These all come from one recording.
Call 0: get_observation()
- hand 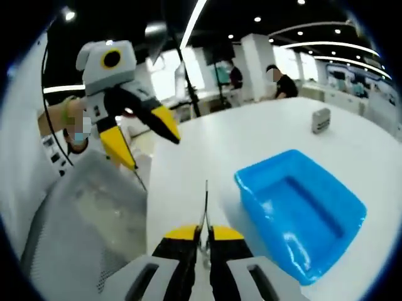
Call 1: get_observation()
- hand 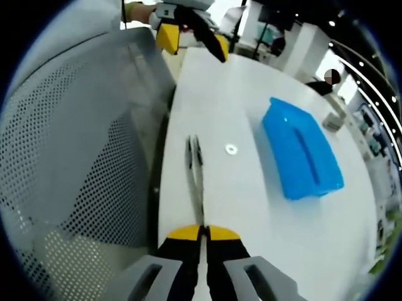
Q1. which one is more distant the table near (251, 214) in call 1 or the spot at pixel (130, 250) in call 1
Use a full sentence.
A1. When the table near (251, 214) in call 1 and the spot at pixel (130, 250) in call 1 are compared by camera distance, the farther is the table near (251, 214) in call 1.

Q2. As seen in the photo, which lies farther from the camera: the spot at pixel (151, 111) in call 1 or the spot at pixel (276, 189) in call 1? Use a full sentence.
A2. Comparing the spot at pixel (276, 189) in call 1 and the spot at pixel (151, 111) in call 1, the more distant object is the spot at pixel (151, 111) in call 1.

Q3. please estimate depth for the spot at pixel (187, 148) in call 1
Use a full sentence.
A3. From the lens, the spot at pixel (187, 148) in call 1 is about 0.170 metres away.

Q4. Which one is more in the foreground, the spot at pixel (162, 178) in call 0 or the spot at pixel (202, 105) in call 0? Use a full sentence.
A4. Of the spot at pixel (162, 178) in call 0 and the spot at pixel (202, 105) in call 0, the shallower in depth is the spot at pixel (162, 178) in call 0.

